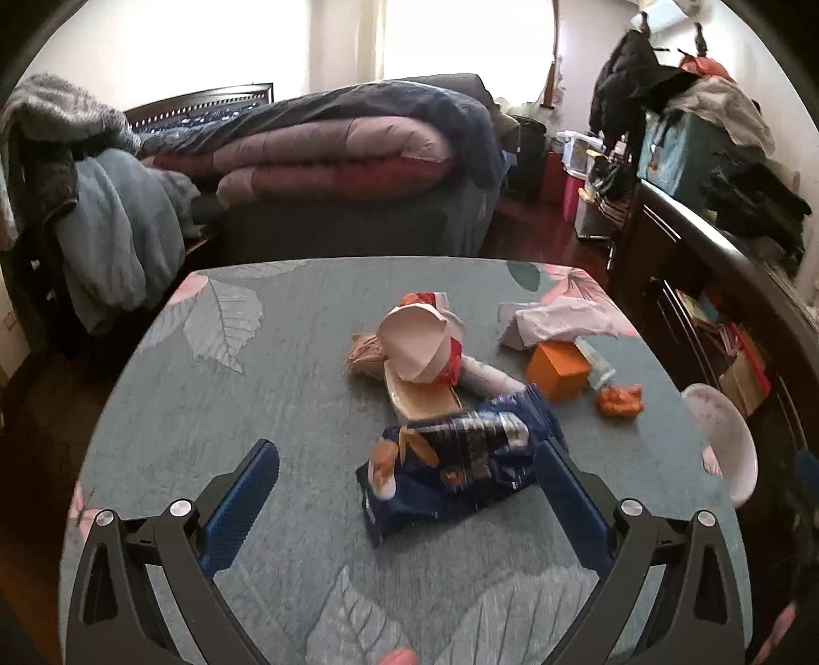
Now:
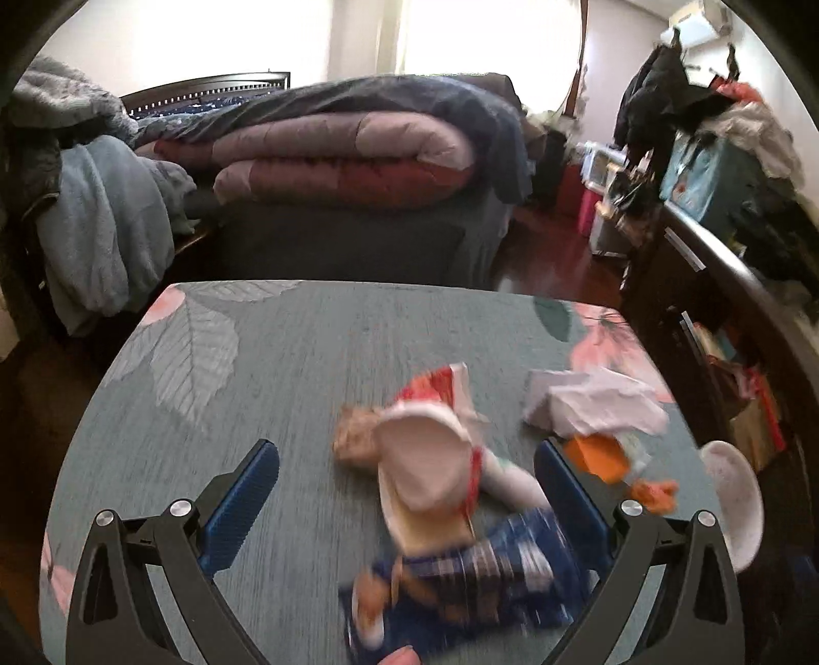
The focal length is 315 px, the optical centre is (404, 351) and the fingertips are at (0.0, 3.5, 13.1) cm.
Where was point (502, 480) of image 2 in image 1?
[481, 374]
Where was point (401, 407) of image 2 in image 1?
[396, 309]
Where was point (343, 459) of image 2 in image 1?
[356, 367]
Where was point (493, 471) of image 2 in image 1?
[473, 368]
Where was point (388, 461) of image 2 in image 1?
[390, 353]
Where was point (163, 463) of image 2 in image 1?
[203, 397]
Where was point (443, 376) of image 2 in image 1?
[428, 295]
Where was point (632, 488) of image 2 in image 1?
[599, 392]
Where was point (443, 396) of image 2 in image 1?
[428, 302]
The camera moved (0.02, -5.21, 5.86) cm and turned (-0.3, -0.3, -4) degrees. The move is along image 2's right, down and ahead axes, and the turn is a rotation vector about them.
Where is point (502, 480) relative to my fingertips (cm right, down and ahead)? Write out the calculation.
Match in image 1: (481, 374)
Lens distortion: too large to triangulate
Estimated depth ≈ 16.1 cm
Right of the camera ≈ 5.5 cm
Down from the camera ≈ 7.3 cm
Offset = (right, down, depth) − fingertips = (5.5, 7.3, 16.1) − (0.0, 3.5, 13.1) = (5.5, 3.8, 3.0) cm
Between the fingers? no
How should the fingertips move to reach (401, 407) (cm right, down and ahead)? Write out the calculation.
Match in image 1: (396, 309)
Lens distortion: small
With the camera's turn undone = (396, 309) rotated by (0.3, 0.3, 4) degrees = (401, 307)
Parallax in y = 307 − 407 = -100 px
Pixels from centre = 307 − 351 = -44 px
Depth = (focal length × move down − pixels from centre × move ahead) ÷ parallax = (315 × (-5.21) − (-44) × 5.86) ÷ (-100) = (-1641.15 − (-257.84)) ÷ (-100) = -1383.31 ÷ (-100) = 13.8 cm
Right of the camera = (x − centre x) × depth ÷ focal length = (401 − 404) × 13.8 ÷ 315 = -0.1 cm
Down from the camera = (y − centre y) × depth ÷ focal length = (407 − 351) × 13.8 ÷ 315 = 2.5 cm
Offset = (right, down, depth) − fingertips = (-0.1, 2.5, 13.8) − (0.0, 3.5, 13.1) = (-0.1, -1.0, 0.7) cm
Between the fingers? maybe
